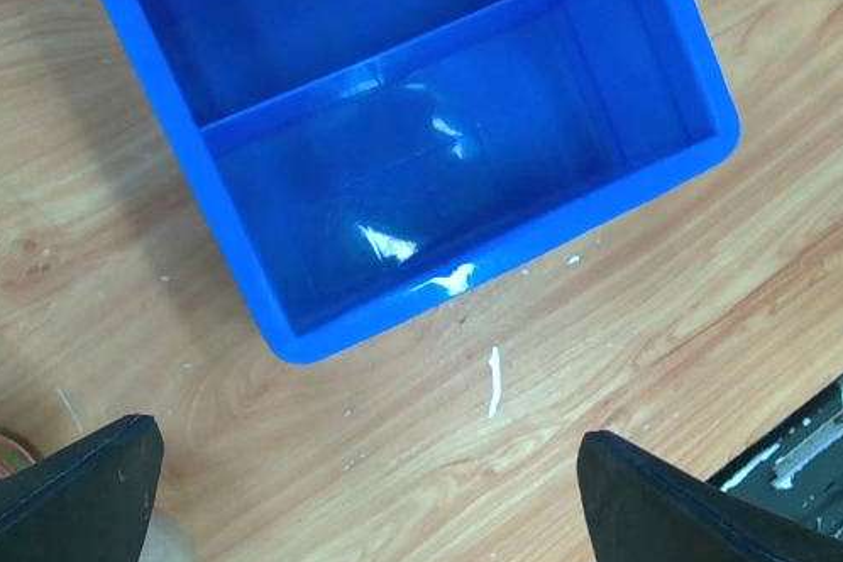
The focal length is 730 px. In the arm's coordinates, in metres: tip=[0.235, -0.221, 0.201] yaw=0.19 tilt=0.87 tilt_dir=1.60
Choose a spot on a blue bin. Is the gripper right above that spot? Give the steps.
Blue bin: at (422, 114)
Spot straight below the gripper: (294, 376)
Offset right in the picture ≈ 0.056 m
Offset up in the picture ≈ 0.122 m
Picture right, in the arm's axes = (cos(yaw), sin(yaw)) = (cos(0.19), sin(0.19)) = (0.982, 0.189)
Picture up, in the arm's axes = (-sin(yaw), cos(yaw)) = (-0.189, 0.982)
Move = offset right × picture right + offset up × picture up = 0.056 × (0.982, 0.189) + 0.122 × (-0.189, 0.982) = (0.032, 0.130) m
Goal = tip + move = (0.235, -0.221) + (0.032, 0.130) = (0.267, -0.091) m
Length of the move = √(0.032² + 0.130²) = 0.134 m
Lined up (within 0.02 m)? 0.134 ≥ 0.02, so no
